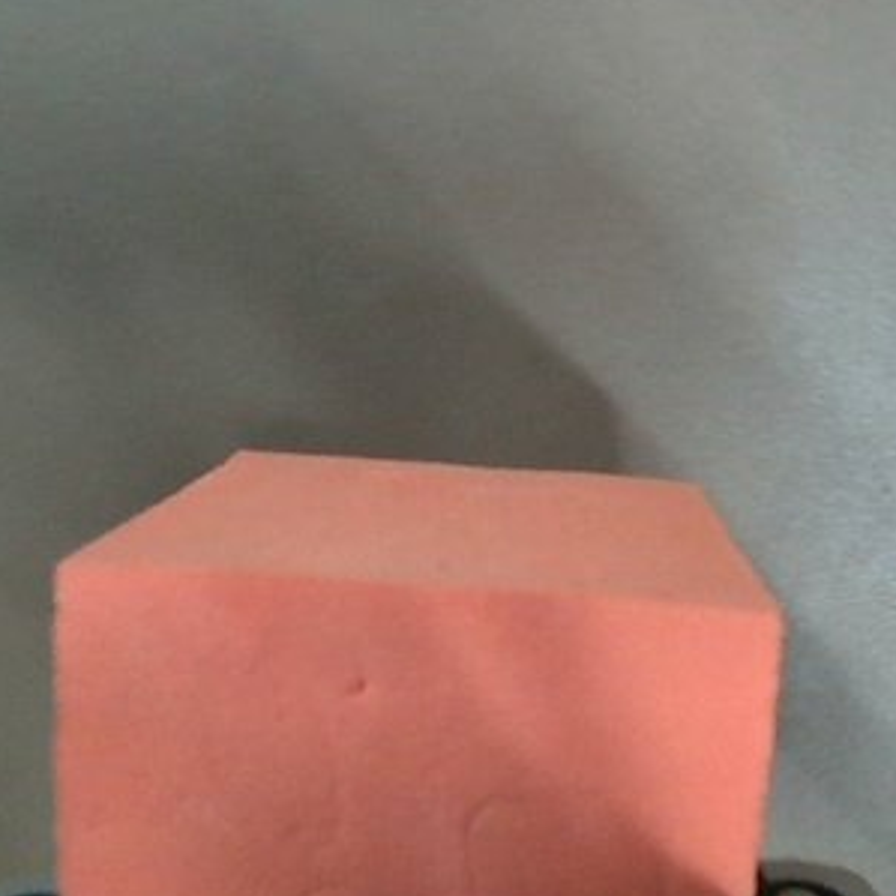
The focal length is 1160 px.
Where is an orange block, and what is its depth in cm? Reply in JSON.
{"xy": [415, 729], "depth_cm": 9.7}
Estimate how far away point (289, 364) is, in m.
0.19
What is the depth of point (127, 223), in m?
0.19
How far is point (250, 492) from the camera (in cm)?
13.5
